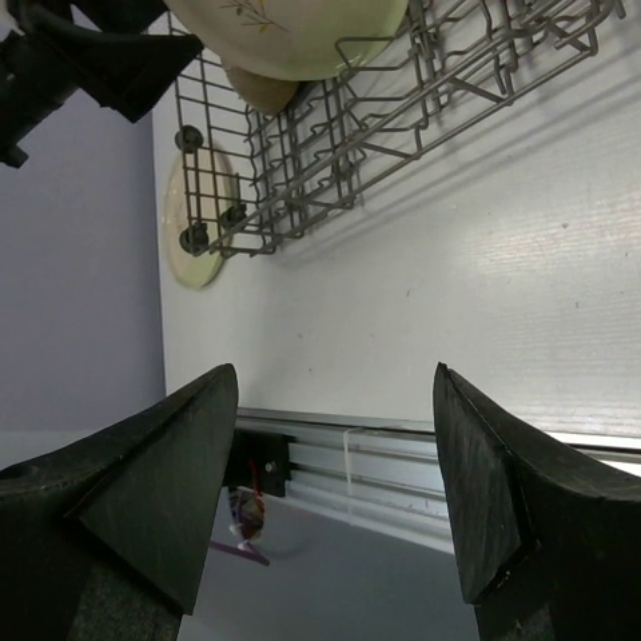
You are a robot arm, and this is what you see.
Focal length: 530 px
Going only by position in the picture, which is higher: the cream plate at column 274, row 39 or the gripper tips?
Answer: the cream plate at column 274, row 39
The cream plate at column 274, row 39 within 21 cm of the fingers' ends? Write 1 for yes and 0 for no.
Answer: 0
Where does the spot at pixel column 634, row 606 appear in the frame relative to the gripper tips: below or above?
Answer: below
